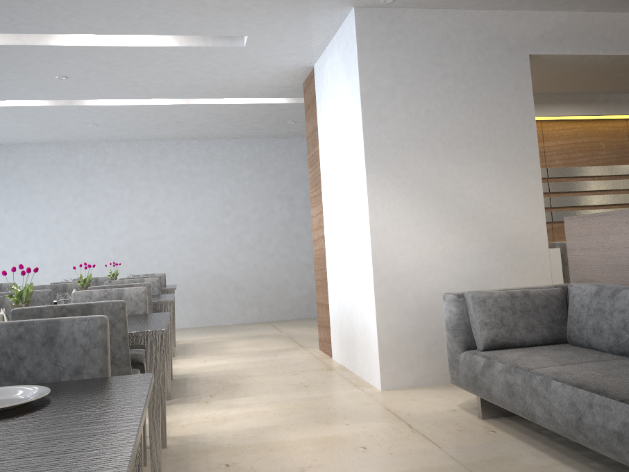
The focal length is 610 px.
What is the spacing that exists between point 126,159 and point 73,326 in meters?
6.88

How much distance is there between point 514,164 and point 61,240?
5895mm

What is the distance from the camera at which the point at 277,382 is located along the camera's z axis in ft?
14.4

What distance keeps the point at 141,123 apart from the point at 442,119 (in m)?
4.15

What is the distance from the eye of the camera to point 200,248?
820 cm

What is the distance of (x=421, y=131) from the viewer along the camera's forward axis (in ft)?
13.3

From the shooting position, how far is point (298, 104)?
6.61m

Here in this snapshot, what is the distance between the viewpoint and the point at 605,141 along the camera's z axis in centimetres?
583

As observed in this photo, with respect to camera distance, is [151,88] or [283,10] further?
[151,88]

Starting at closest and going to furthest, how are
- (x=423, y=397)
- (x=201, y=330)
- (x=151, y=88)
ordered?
1. (x=423, y=397)
2. (x=151, y=88)
3. (x=201, y=330)

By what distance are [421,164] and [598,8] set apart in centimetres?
178

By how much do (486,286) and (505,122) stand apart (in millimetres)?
1126

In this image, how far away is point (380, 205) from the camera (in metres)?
3.98

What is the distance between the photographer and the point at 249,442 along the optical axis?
3023 millimetres

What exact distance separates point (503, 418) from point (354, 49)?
2.43 meters

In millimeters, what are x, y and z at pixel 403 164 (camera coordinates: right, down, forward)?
(583, -469, 4029)

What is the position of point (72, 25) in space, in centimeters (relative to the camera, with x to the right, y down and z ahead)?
(-163, -141, 400)

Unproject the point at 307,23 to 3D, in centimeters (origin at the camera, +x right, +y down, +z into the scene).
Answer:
(-5, -150, 425)

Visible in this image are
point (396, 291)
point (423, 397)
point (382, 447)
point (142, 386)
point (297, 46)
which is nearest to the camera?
point (142, 386)

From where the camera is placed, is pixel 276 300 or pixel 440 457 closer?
pixel 440 457

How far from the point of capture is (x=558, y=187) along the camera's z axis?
18.6 ft

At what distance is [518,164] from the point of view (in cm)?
420

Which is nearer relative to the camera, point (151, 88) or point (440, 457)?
point (440, 457)
